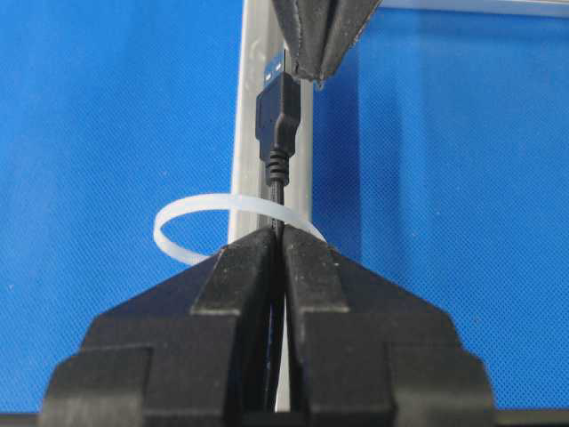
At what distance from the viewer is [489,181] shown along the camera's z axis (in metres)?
0.247

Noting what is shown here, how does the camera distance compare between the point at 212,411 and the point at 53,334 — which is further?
the point at 53,334

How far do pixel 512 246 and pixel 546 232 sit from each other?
0.017m

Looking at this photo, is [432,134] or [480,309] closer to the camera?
[480,309]

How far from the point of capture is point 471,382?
68 millimetres

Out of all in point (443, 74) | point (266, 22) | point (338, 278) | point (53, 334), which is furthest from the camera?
point (443, 74)

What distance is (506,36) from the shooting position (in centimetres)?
27.9

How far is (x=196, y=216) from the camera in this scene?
0.235 m

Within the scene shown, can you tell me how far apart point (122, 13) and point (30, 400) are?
0.178m

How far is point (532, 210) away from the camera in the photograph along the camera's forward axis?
243 millimetres

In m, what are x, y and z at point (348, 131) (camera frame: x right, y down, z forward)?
(0.030, -0.040, 0.255)

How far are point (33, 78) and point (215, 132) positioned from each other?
3.43 inches

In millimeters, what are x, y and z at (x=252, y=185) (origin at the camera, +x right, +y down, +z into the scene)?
(-11, -13, 211)

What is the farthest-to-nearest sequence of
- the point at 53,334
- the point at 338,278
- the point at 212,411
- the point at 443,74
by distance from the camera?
the point at 443,74, the point at 53,334, the point at 338,278, the point at 212,411

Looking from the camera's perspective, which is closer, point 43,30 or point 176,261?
point 176,261

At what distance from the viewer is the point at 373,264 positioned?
0.231 m

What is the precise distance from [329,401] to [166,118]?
0.206 meters

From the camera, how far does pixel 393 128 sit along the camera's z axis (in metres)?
0.256

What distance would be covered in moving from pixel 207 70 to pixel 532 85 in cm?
15.0

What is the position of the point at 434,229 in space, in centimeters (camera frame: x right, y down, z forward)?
(6.3, 0.3, 23.8)

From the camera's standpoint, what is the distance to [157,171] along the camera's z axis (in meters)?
0.243

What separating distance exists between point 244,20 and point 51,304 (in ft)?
0.452

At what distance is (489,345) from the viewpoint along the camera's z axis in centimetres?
21.9
